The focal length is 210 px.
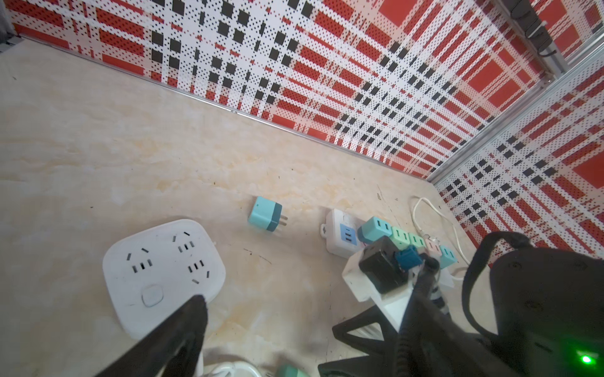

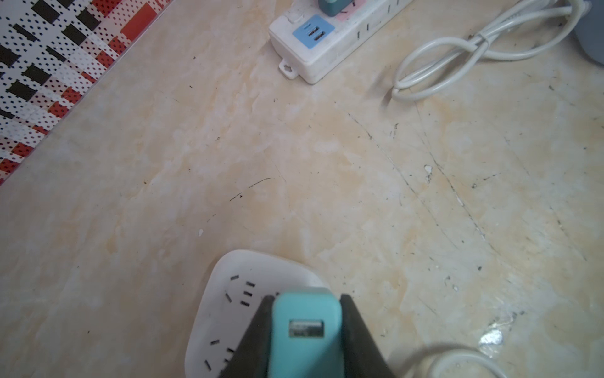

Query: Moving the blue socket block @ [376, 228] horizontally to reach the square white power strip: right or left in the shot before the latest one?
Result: Left.
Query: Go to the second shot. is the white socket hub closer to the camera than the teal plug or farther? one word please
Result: Farther.
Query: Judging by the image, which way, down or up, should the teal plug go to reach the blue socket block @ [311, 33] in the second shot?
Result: Up.
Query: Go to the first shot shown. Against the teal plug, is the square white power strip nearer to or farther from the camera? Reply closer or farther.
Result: Closer.
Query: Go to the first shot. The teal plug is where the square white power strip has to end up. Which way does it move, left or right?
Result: Right.
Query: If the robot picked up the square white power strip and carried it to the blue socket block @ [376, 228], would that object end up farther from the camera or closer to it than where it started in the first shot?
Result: Farther.
